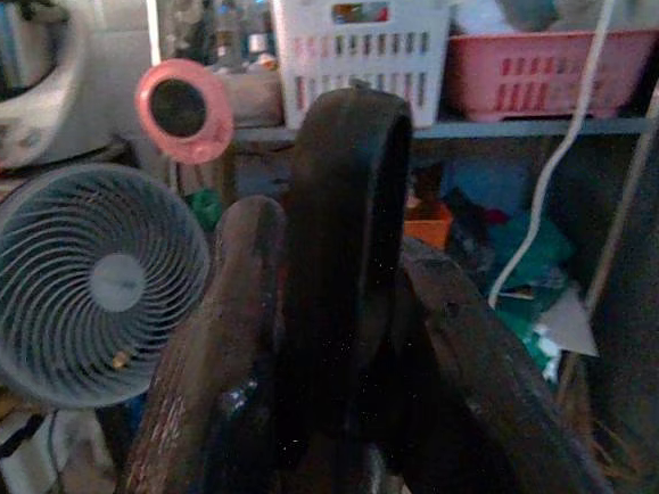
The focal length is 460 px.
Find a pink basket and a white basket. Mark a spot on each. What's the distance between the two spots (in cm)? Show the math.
Pink basket: pixel (501, 77), depth: about 65.0 cm
White basket: pixel (394, 55), depth: about 61.7 cm
Offset across the image: about 16.2 cm
Depth offset = 65.0 - 61.7 = 3.3 cm
Straight-line distance = sqrt(offset across the image^2 + depth offset^2) = sqrt(16.2^2 + 3.3^2) = 16.5 cm
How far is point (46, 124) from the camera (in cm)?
78.8
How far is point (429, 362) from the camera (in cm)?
6.1
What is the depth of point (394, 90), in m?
0.636
